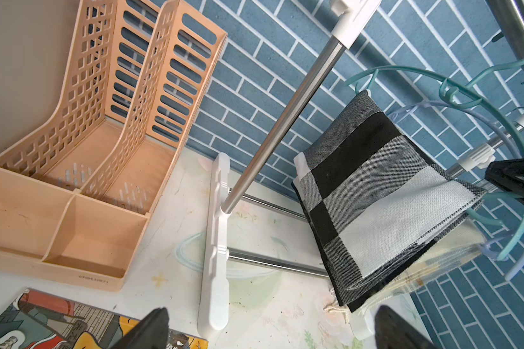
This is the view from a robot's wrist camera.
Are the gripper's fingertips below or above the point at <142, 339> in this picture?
The gripper's fingertips appear above the point at <142, 339> in the picture.
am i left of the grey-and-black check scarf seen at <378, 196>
Yes
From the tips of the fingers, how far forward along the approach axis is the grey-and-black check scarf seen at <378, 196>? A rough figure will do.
Around 25 cm to go.
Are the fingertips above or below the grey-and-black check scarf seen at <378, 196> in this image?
The fingertips appear below the grey-and-black check scarf seen at <378, 196> in the image.
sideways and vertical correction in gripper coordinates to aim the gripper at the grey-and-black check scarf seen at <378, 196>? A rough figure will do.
Shift 18 cm to the right and 9 cm down.
